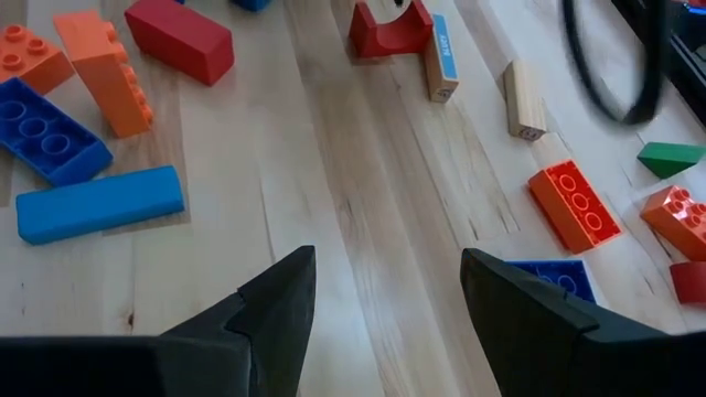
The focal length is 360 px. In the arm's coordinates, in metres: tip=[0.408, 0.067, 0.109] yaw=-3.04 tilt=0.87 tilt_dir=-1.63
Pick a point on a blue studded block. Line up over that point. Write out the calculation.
Blue studded block: pixel (45, 138)
Spot straight below the gripper: (342, 322)
Gap right in the picture ≈ -0.167 m
Gap up in the picture ≈ 0.083 m
Picture right, in the arm's axes = (cos(yaw), sin(yaw)) = (cos(-3.04), sin(-3.04)) = (-0.995, -0.101)
Picture up, in the arm's axes = (-sin(yaw), cos(yaw)) = (0.101, -0.995)
Move = gap right × picture right + gap up × picture up = -0.167 × (-0.995, -0.101) + 0.083 × (0.101, -0.995) = (0.175, -0.066) m
Goal = tip + move = (0.408, 0.067) + (0.175, -0.066) = (0.583, 0.001) m
Distance to move = √(0.175² + (-0.066)²) = 0.187 m
Lined up to begin with (within 0.02 m)? 0.187 ≥ 0.02, so no
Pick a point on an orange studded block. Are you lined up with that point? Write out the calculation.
Orange studded block: pixel (89, 36)
Spot straight below the gripper: (342, 322)
Gap right in the picture ≈ -0.139 m
Gap up in the picture ≈ 0.118 m
Picture right, in the arm's axes = (cos(yaw), sin(yaw)) = (cos(-3.04), sin(-3.04)) = (-0.995, -0.101)
Picture up, in the arm's axes = (-sin(yaw), cos(yaw)) = (0.101, -0.995)
Move = gap right × picture right + gap up × picture up = -0.139 × (-0.995, -0.101) + 0.118 × (0.101, -0.995) = (0.150, -0.103) m
Goal = tip + move = (0.408, 0.067) + (0.150, -0.103) = (0.558, -0.036) m
Distance to move = √(0.150² + (-0.103)²) = 0.182 m
Lined up (within 0.02 m)? 0.182 ≥ 0.02, so no
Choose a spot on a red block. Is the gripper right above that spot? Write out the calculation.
Red block: pixel (400, 36)
Spot straight below the gripper: (342, 322)
Gap right in the picture ≈ 0.042 m
Gap up in the picture ≈ 0.230 m
Picture right, in the arm's axes = (cos(yaw), sin(yaw)) = (cos(-3.04), sin(-3.04)) = (-0.995, -0.101)
Picture up, in the arm's axes = (-sin(yaw), cos(yaw)) = (0.101, -0.995)
Move = gap right × picture right + gap up × picture up = 0.042 × (-0.995, -0.101) + 0.230 × (0.101, -0.995) = (-0.019, -0.233) m
Goal = tip + move = (0.408, 0.067) + (-0.019, -0.233) = (0.389, -0.166) m
Distance to move = √((-0.019)² + (-0.233)²) = 0.234 m
Lined up (within 0.02 m)? 0.234 ≥ 0.02, so no
